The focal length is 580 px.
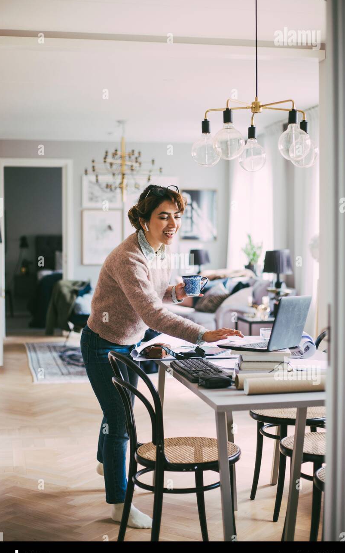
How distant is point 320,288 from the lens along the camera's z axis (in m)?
4.24

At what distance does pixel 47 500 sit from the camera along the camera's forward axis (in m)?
2.86

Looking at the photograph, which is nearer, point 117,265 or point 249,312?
point 117,265

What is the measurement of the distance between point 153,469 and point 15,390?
3.23m

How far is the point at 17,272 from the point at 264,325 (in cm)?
592

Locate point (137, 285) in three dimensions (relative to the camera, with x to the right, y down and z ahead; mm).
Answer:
(-136, 35, 2257)

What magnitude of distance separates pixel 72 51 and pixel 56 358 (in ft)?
11.9

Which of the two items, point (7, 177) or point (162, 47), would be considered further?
point (7, 177)

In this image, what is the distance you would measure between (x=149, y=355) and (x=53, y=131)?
20.7 feet

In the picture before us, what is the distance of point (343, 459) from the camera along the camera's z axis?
58.3 inches

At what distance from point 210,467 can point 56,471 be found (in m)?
1.49

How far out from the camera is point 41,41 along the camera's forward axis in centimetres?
374

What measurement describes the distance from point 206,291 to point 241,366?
5149mm

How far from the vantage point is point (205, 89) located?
5.70 meters

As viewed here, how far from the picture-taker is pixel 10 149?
8.47 metres

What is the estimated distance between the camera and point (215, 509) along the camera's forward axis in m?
2.78

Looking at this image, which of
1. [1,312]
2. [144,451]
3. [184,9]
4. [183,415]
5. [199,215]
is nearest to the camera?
[144,451]

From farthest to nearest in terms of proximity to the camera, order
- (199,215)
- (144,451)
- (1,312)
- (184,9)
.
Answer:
1. (199,215)
2. (1,312)
3. (184,9)
4. (144,451)

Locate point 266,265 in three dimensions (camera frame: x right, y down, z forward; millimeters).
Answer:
(978, -112, 6098)

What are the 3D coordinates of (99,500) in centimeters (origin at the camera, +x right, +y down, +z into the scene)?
(-36, 111, 286)

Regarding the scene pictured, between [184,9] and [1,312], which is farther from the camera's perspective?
[1,312]

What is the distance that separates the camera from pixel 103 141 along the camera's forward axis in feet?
28.8

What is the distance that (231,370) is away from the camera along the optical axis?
216 cm
